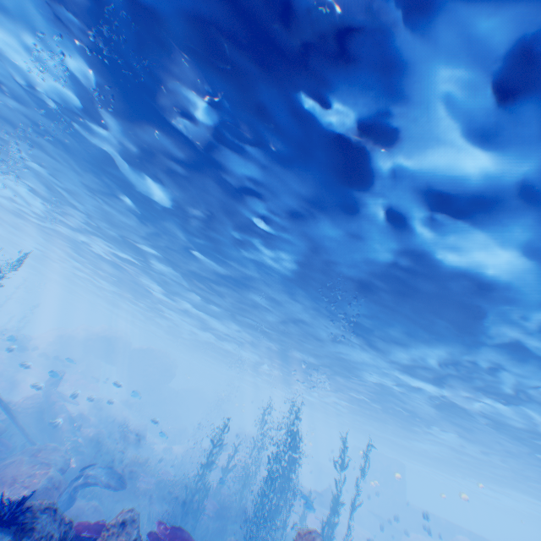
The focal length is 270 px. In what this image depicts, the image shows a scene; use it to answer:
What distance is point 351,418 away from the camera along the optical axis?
1544 inches

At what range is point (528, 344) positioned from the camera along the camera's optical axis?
10.2 m

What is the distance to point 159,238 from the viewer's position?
16.2 meters

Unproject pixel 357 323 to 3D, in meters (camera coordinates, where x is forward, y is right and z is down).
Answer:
(14.53, 4.70, 2.84)

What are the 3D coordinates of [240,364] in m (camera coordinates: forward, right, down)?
(41.31, -4.58, 14.39)

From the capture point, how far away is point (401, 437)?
35375 millimetres

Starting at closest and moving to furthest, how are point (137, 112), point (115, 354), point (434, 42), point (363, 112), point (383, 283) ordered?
point (434, 42), point (363, 112), point (137, 112), point (383, 283), point (115, 354)

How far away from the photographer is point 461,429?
2217 centimetres

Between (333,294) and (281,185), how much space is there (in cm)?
643

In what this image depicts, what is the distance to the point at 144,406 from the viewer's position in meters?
38.1

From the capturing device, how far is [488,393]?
14922 millimetres

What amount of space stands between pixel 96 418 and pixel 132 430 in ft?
11.2

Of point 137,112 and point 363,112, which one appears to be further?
point 137,112

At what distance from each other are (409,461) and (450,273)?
199 ft

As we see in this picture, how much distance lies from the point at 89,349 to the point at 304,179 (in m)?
39.6

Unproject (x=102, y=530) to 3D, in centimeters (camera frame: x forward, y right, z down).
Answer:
(566, -351, 544)

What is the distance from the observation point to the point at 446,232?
775 cm

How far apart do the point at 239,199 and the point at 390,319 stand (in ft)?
29.3

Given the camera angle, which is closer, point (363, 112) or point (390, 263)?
point (363, 112)

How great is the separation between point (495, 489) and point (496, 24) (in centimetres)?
5537

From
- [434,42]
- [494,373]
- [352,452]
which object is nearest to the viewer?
[434,42]

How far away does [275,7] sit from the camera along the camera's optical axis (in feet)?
17.3

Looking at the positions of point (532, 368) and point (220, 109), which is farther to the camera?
point (532, 368)
